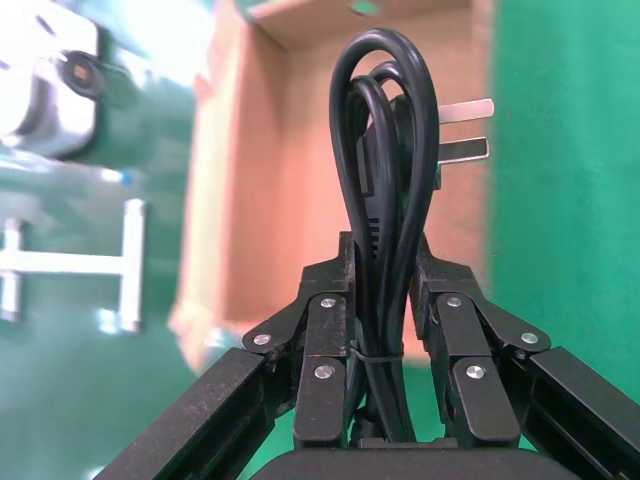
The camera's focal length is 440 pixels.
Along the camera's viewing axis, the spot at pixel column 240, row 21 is 0.30m out.
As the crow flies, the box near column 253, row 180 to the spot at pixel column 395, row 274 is 0.20m.
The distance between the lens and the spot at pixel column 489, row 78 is 0.25m.
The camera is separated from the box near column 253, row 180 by 0.32m.
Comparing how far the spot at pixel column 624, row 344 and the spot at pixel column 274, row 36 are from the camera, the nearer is the spot at pixel column 624, row 344.
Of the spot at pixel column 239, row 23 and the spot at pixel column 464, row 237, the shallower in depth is the spot at pixel column 464, row 237.
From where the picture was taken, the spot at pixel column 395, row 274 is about 0.14m away.
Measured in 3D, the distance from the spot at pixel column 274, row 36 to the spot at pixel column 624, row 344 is 0.30m.
